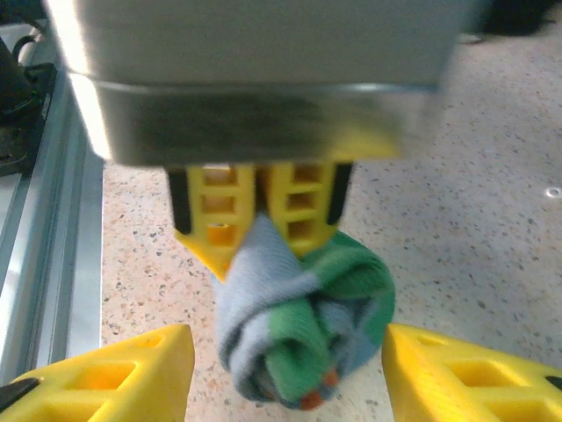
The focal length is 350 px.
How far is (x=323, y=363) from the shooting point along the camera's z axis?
0.293 ft

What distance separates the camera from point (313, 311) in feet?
0.320

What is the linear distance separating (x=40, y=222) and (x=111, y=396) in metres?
0.234

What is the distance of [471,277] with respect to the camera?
0.185 m

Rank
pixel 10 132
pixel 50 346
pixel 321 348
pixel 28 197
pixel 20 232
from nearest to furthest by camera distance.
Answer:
pixel 321 348, pixel 50 346, pixel 20 232, pixel 28 197, pixel 10 132

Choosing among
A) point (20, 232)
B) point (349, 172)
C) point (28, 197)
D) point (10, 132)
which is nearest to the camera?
point (349, 172)

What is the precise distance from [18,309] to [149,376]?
0.586 feet

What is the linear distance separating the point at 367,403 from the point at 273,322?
85 mm

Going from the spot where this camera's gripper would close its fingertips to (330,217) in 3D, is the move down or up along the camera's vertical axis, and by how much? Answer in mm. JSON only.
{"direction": "up", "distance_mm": 34}

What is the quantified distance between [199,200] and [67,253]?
182mm

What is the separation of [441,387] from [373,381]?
103 millimetres

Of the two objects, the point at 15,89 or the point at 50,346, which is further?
the point at 15,89

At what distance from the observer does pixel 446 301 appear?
17.7 cm

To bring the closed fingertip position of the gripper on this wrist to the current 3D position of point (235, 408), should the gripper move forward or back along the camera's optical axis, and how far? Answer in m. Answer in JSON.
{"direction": "forward", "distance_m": 0.055}

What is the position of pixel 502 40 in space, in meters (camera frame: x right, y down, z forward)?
(0.254, -0.200, 0.393)

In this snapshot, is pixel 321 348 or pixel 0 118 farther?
pixel 0 118

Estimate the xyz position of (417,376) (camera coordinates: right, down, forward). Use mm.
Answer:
(28, 33, 70)

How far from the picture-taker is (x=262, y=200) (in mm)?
118

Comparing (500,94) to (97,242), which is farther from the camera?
(500,94)

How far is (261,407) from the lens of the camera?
148 millimetres

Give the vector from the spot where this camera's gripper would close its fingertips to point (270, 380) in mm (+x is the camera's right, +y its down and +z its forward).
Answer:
(-5, 12, 4)

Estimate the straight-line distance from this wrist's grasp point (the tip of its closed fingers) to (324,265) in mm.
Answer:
24

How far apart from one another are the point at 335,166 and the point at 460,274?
123mm

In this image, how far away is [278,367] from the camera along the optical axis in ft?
0.296

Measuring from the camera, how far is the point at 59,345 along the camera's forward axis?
191 millimetres

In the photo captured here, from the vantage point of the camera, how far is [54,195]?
0.267m

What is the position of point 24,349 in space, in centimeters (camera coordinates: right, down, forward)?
(-14.0, 7.3, 18.4)
